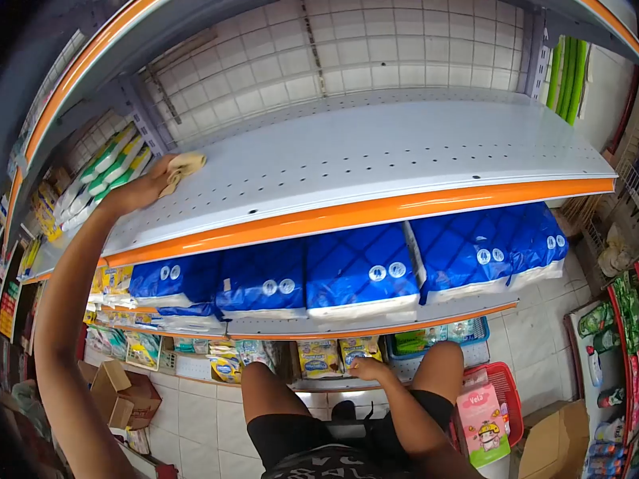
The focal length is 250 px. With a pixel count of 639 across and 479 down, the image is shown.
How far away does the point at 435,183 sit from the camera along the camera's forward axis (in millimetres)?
217

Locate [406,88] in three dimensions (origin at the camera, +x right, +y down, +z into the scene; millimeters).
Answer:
(167, -302, 396)

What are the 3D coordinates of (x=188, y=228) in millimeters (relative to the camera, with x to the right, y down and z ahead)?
(-158, -13, 264)

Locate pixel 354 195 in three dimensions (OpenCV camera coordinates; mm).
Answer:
(33, -42, 231)

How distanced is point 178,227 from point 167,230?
0.068 ft

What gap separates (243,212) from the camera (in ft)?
0.83

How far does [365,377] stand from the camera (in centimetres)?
51.2

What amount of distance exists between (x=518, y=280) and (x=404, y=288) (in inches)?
8.51

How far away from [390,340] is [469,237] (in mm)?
565

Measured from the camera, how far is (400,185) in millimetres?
225

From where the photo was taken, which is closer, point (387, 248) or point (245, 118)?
point (387, 248)

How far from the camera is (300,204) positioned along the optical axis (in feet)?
0.79

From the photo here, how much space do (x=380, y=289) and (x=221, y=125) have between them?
0.47 m

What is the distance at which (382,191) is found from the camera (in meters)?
0.23

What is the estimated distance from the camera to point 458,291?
311mm

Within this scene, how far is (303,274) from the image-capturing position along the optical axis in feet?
1.20

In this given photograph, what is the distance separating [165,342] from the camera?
933mm

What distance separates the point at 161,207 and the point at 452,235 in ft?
1.46

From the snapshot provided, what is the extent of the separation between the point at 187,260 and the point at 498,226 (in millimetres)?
503
